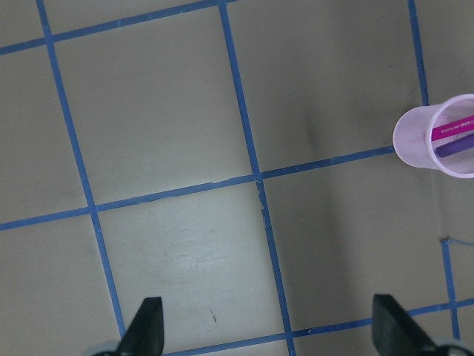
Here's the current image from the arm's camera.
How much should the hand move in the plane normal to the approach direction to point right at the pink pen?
Right by 23.1 cm, then up by 8.8 cm
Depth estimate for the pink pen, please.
Approximately 41.7 cm
